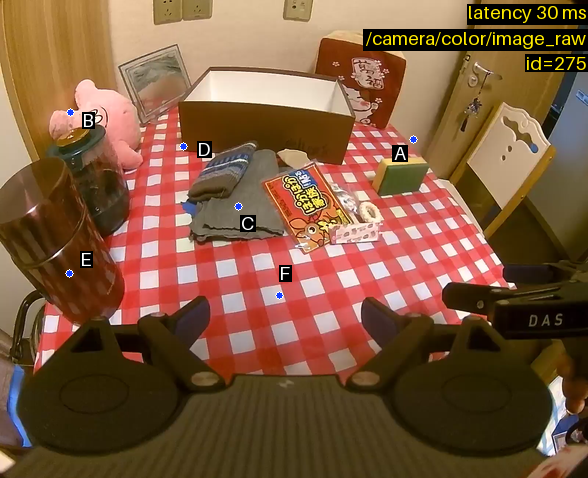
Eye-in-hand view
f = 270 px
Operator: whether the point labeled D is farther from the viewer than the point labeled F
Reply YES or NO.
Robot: YES
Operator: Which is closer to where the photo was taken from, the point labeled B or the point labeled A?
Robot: That would be the point labeled B.
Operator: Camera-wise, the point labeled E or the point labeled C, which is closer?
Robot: That's the point labeled E.
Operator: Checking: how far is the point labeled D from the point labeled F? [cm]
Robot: approx 38.3 cm
